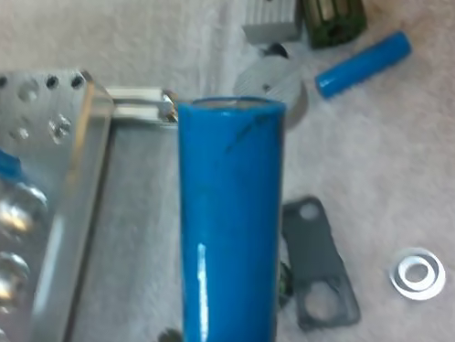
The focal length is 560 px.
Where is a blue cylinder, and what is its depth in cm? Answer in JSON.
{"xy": [230, 136], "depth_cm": 7.2}
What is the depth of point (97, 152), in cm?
42.2
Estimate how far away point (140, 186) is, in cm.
43.6
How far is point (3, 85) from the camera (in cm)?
43.0
